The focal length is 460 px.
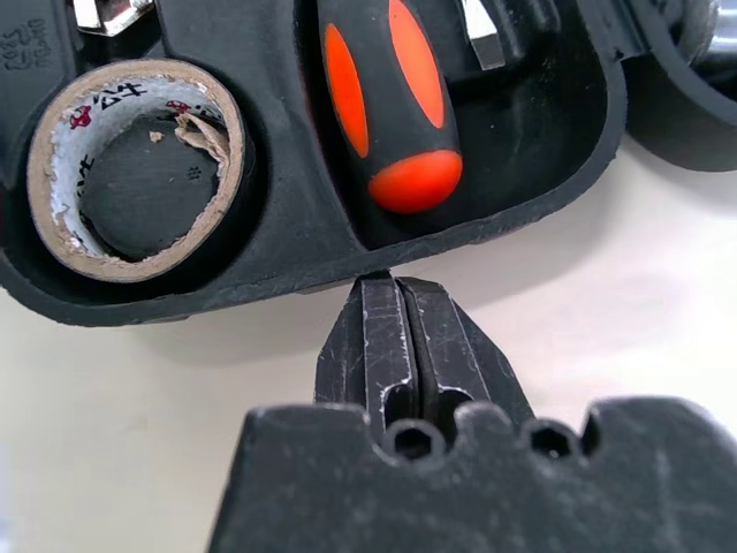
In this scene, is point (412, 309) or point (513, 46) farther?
point (513, 46)

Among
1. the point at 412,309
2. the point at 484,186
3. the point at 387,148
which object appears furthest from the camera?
the point at 484,186

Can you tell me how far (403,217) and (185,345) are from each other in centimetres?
7.2

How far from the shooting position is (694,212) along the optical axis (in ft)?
0.415

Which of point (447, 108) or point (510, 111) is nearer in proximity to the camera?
point (447, 108)

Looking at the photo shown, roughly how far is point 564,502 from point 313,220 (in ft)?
0.274

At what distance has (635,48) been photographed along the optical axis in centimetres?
11.3

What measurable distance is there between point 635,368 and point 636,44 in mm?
83

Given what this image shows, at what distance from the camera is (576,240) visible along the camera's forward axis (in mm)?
127

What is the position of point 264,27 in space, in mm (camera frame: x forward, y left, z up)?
(122, 27, 66)

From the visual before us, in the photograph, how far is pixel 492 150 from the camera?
13.3 cm

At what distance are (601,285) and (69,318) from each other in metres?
0.136

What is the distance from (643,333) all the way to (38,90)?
17.8cm

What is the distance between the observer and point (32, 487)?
0.127m

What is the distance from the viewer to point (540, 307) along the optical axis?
0.408 ft

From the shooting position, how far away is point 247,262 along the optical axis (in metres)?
0.111

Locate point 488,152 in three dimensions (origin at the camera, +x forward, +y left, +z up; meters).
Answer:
(0.133, -0.036, 0.035)

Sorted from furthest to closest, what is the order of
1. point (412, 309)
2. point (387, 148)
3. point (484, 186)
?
point (484, 186) > point (387, 148) > point (412, 309)

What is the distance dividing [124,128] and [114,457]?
93mm

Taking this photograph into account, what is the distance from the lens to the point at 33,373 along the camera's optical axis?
0.134 metres

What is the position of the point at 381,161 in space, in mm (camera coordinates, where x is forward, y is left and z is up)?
(111, -4, 27)

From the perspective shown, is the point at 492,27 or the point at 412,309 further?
the point at 492,27

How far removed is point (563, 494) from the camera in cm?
4.3
